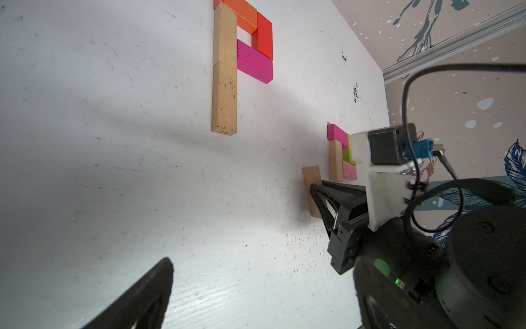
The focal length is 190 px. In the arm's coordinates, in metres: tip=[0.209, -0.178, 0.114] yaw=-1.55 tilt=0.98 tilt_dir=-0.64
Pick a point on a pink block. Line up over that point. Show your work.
Pink block: at (254, 63)
Going straight down, the gripper lands at: (186, 241)
Gap right in the picture: about 0.062 m
Gap up in the picture: about 0.202 m
Picture right, in the arm's axes = (cos(yaw), sin(yaw)) = (cos(-1.55), sin(-1.55)) = (0.021, -1.000)
Picture up, in the arm's axes = (-sin(yaw), cos(yaw)) = (1.000, 0.021)
Move = gap right * picture right + gap up * picture up = 0.062 * (0.021, -1.000) + 0.202 * (1.000, 0.021) = (0.203, -0.058) m
Goal = tip + move = (0.209, -0.178) + (0.203, -0.058) = (0.412, -0.236) m
Distance to move = sqrt(0.203^2 + (-0.058)^2) = 0.211 m
Lined up to begin with (within 0.02 m)? 0.211 >= 0.02, so no
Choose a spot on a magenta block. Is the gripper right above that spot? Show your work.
Magenta block: at (349, 168)
Going straight down, the gripper lands at: (186, 241)
Gap right in the picture: about 0.312 m
Gap up in the picture: about 0.104 m
Picture right, in the arm's axes = (cos(yaw), sin(yaw)) = (cos(-1.55), sin(-1.55)) = (0.021, -1.000)
Picture up, in the arm's axes = (-sin(yaw), cos(yaw)) = (1.000, 0.021)
Move = gap right * picture right + gap up * picture up = 0.312 * (0.021, -1.000) + 0.104 * (1.000, 0.021) = (0.111, -0.310) m
Goal = tip + move = (0.209, -0.178) + (0.111, -0.310) = (0.320, -0.488) m
Distance to move = sqrt(0.111^2 + (-0.310)^2) = 0.329 m
Lined up (within 0.02 m)? 0.329 >= 0.02, so no
